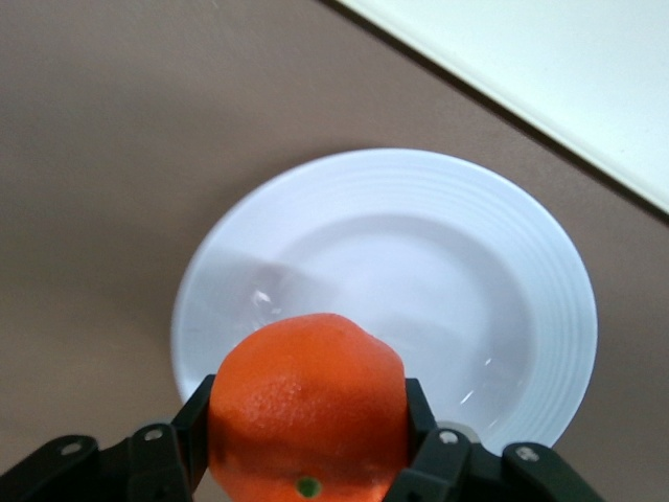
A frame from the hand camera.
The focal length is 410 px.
What's the as-the-crow-flies distance from pixel (148, 184) to pixel (89, 293)? Report lengths in millimeters.
about 77 mm

Please determine whether the orange is closer to the camera than pixel (521, 184).
yes

is there a pale lavender plate here
yes

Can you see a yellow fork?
no

